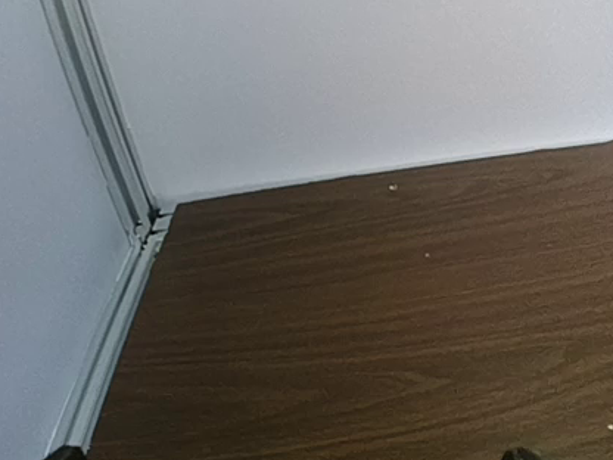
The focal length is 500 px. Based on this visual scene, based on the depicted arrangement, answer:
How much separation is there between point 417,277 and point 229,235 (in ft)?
0.532

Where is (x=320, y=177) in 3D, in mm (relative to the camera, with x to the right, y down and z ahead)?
(13, -49, 464)

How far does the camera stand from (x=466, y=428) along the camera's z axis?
0.221m

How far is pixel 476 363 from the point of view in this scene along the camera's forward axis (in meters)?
0.253

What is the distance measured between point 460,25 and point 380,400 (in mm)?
325

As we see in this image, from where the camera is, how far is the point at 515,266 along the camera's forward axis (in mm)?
310

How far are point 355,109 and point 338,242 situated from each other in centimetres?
14.2

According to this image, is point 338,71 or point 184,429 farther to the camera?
point 338,71

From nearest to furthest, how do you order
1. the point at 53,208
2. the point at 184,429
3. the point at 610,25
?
the point at 184,429 → the point at 53,208 → the point at 610,25

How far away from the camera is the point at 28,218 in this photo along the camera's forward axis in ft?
1.050

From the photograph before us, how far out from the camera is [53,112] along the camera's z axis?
0.369 meters

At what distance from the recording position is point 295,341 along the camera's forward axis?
292 mm

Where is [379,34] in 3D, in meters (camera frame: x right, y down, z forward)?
(0.065, -0.170, 0.407)

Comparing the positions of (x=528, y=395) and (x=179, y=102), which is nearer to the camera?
(x=528, y=395)

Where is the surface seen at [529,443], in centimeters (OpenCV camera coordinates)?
(10.7, 10.1, 20.5)

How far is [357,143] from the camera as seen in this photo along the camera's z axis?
46.0cm

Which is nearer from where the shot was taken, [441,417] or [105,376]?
[441,417]

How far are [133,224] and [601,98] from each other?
492 millimetres

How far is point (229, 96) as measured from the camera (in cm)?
43.8

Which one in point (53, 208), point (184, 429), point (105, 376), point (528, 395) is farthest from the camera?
point (53, 208)

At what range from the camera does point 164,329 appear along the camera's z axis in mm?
320

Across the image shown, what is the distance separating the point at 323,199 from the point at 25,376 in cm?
27.4

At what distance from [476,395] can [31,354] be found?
281mm
